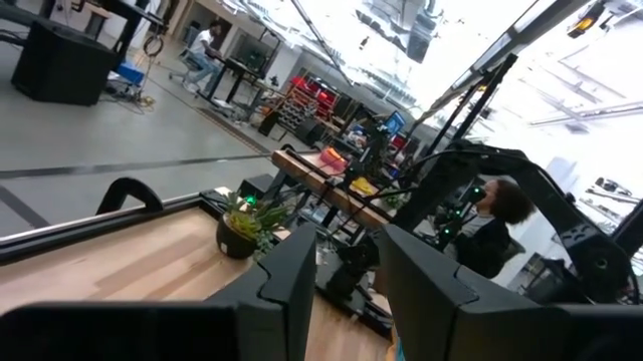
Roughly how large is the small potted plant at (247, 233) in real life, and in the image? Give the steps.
True size ≈ 11.4 cm
Opposite edges: (240, 258), (257, 202)
Apparent size = √((257 - 240)² + (258 - 202)²) = 59 px
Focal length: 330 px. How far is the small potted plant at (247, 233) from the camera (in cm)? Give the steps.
Depth = focal length × true size / apparent size = 330 × 11.4 / 59 = 63.8 cm
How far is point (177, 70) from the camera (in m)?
5.396
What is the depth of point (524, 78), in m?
3.714
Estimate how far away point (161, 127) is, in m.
3.658
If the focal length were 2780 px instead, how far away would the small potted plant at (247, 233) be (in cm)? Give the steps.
Depth = focal length × true size / apparent size = 2780 × 11.4 / 59 = 537.2 cm
